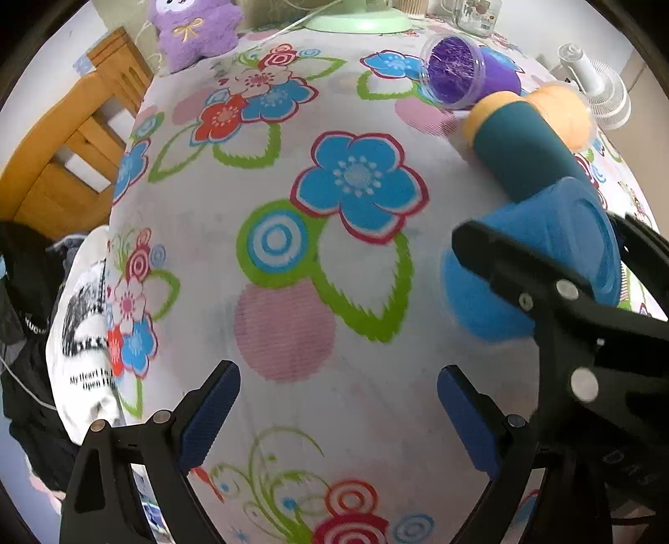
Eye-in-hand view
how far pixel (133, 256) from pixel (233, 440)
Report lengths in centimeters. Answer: 15 cm
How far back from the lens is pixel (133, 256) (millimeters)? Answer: 153 mm
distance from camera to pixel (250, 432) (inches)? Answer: 5 in
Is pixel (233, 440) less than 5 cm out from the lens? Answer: no
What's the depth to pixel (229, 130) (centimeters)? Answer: 18 cm
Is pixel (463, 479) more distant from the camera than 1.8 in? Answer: yes
